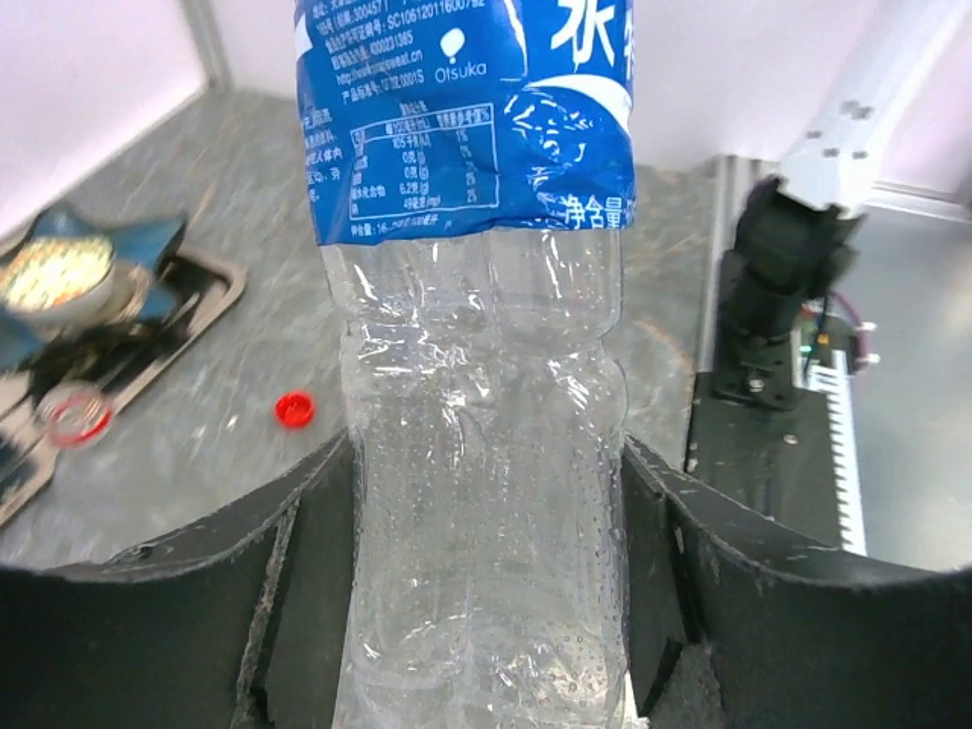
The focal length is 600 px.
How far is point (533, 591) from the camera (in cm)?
12.5
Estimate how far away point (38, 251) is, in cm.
52.8
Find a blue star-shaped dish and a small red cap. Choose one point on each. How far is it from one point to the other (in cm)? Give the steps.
Blue star-shaped dish: pixel (143, 243), depth ≈ 56.5 cm
Small red cap: pixel (295, 409), depth ≈ 47.8 cm
Gap in the image plane ≈ 23.2 cm
Depth gap = 56.5 − 47.8 = 8.7 cm
Total distance = √(gap in the image plane² + depth gap²) = √(23.2² + 8.7²) = 24.8 cm
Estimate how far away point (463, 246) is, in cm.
11.2
